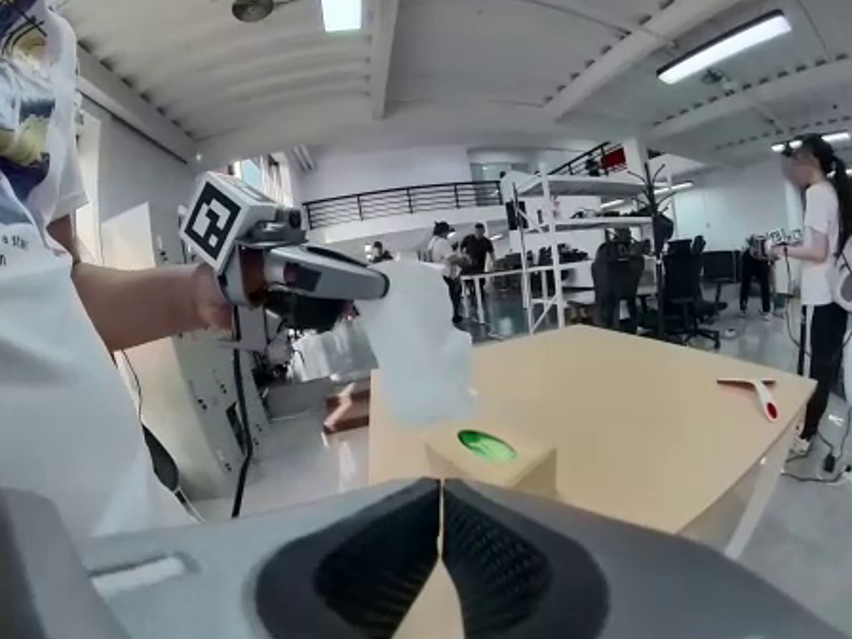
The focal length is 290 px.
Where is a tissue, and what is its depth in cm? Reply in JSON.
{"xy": [425, 356], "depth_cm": 25.0}
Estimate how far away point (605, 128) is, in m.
2.906
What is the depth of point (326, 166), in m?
5.005
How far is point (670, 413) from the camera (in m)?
0.493
